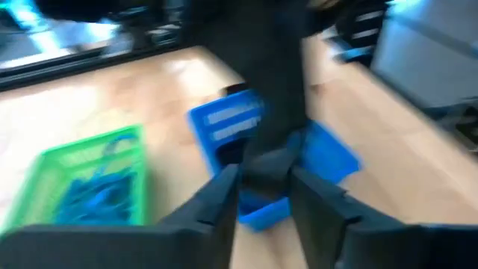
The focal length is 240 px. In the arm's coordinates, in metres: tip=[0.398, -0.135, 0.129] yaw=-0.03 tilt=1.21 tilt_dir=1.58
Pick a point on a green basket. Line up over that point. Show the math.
Green basket: pixel (70, 161)
Where the gripper would land: (263, 179)
Gap right in the image ≈ -0.210 m
Gap up in the image ≈ 0.113 m
Image right, in the arm's axes = (cos(yaw), sin(yaw)) = (cos(-0.03), sin(-0.03)) = (1.000, -0.030)
Image up, in the arm's axes = (-sin(yaw), cos(yaw)) = (0.030, 1.000)
Move = gap right * image right + gap up * image up = -0.210 * (1.000, -0.030) + 0.113 * (0.030, 1.000) = (-0.207, 0.119) m
New position = tip + move = (0.398, -0.135) + (-0.207, 0.119) = (0.191, -0.016) m
Distance to move = sqrt((-0.207)^2 + 0.119^2) = 0.239 m
Lined up before moving (within 0.02 m)? 0.239 >= 0.02, so no
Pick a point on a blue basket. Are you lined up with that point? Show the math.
Blue basket: pixel (226, 116)
Where the gripper would land: (263, 179)
Gap right in the image ≈ -0.038 m
Gap up in the image ≈ 0.168 m
Image right, in the arm's axes = (cos(yaw), sin(yaw)) = (cos(-0.03), sin(-0.03)) = (1.000, -0.030)
Image up, in the arm's axes = (-sin(yaw), cos(yaw)) = (0.030, 1.000)
Move = gap right * image right + gap up * image up = -0.038 * (1.000, -0.030) + 0.168 * (0.030, 1.000) = (-0.033, 0.169) m
New position = tip + move = (0.398, -0.135) + (-0.033, 0.169) = (0.365, 0.034) m
Distance to move = sqrt((-0.033)^2 + 0.169^2) = 0.172 m
Lined up (within 0.02 m)? 0.172 >= 0.02, so no
